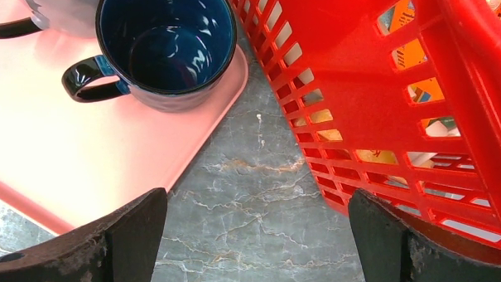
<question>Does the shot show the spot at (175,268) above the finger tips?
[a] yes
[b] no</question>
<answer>b</answer>
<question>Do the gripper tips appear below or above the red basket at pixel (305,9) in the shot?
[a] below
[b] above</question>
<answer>a</answer>
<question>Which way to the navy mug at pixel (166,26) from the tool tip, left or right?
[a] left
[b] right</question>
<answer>a</answer>
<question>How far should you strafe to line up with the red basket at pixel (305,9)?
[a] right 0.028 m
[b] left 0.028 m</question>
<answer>a</answer>
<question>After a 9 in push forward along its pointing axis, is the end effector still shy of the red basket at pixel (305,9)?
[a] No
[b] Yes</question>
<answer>a</answer>
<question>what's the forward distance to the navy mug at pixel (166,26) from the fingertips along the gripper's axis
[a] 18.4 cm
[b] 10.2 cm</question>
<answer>a</answer>
